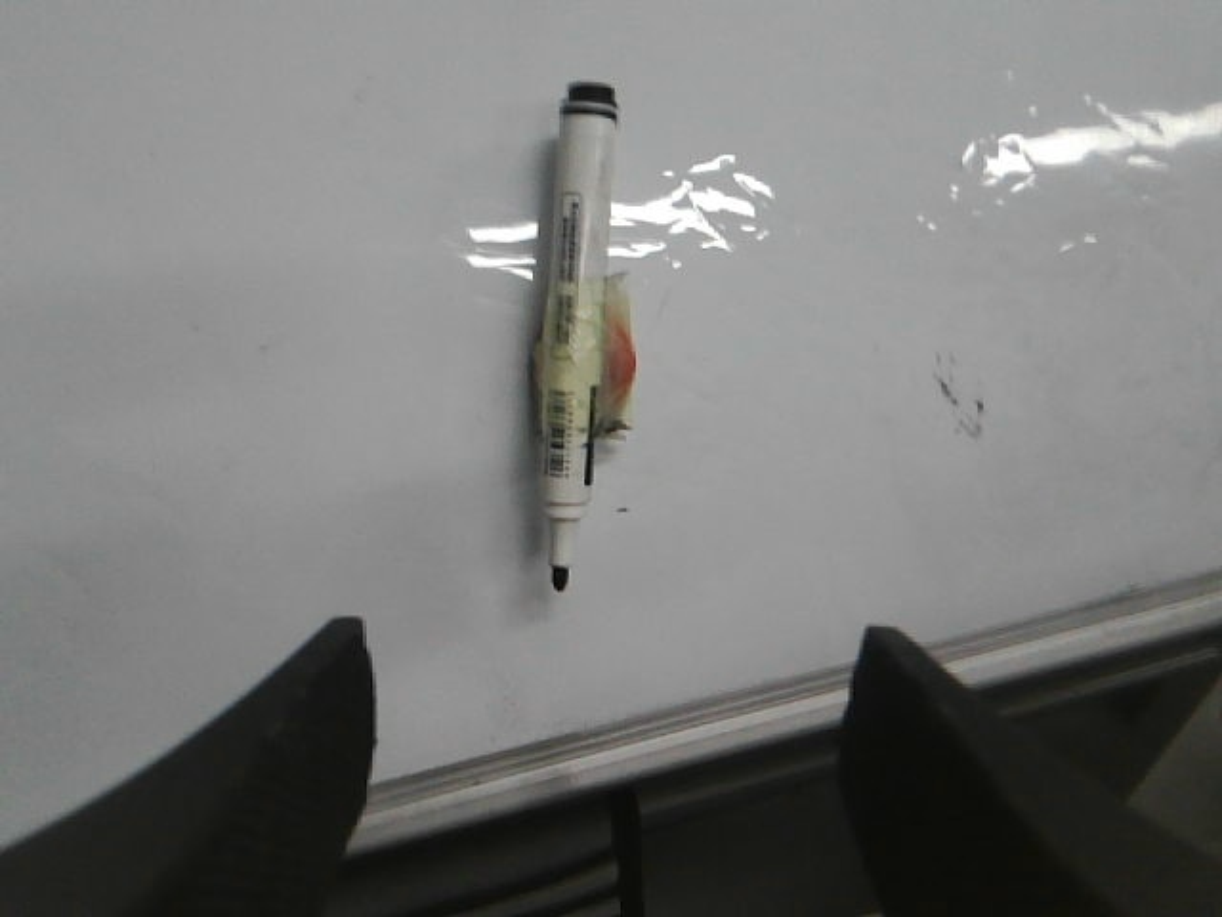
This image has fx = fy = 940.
<question>Measure the marker at (x=569, y=344) to the whiteboard at (x=919, y=234), straight line. Report lengths in cm. A rough figure will do.</question>
<answer>12</answer>
<question>Does the marker or the whiteboard sit farther from the camera?</question>
<answer>whiteboard</answer>
<question>How long is the marker at its longest point? Report lengths in cm. A rough figure will do.</question>
<answer>13</answer>
<question>4 centimeters wide hole, the marker pass or not</question>
<answer>yes</answer>
